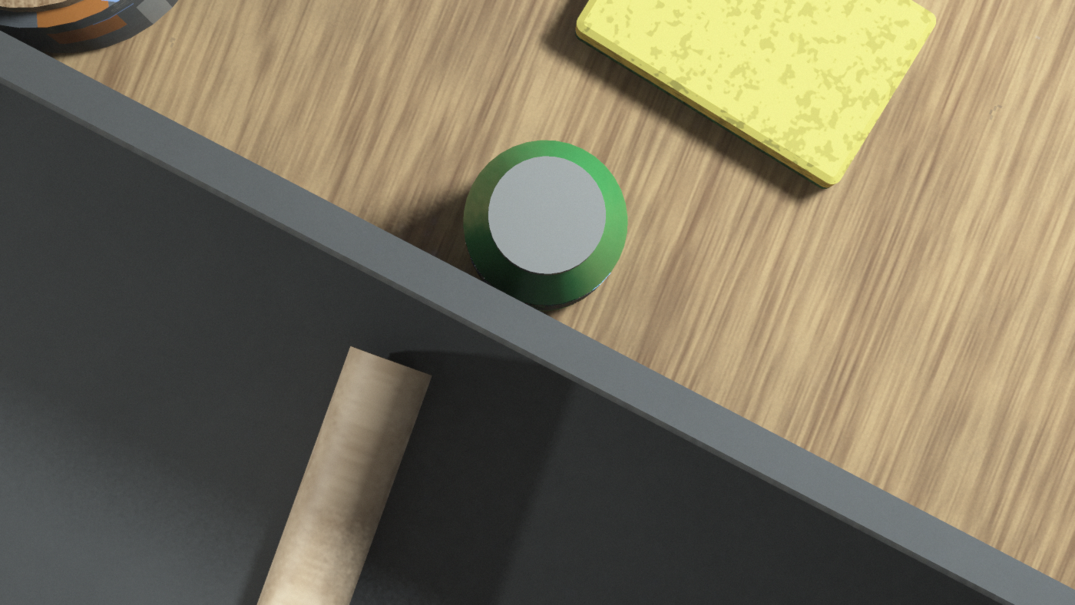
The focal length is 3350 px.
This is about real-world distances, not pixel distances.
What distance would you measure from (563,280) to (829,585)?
155 mm

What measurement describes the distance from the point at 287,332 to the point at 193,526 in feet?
0.206

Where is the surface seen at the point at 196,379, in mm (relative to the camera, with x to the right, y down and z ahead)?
(-100, 23, 978)

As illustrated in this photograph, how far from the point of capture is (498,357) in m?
0.978

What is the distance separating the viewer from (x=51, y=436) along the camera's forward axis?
38.46 inches

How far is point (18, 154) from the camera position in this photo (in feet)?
3.211

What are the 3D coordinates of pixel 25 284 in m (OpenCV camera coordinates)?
(-0.149, -0.005, 0.978)

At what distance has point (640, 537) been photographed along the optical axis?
0.978 metres

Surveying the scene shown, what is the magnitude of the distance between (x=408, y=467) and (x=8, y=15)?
180mm

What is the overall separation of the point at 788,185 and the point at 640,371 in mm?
186

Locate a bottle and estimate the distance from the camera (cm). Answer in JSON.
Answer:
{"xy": [545, 223], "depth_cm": 85.3}

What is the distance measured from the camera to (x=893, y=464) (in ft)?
3.220

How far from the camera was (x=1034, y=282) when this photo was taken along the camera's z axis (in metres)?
0.983

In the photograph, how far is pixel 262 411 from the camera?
3.207 feet

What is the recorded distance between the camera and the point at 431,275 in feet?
2.663
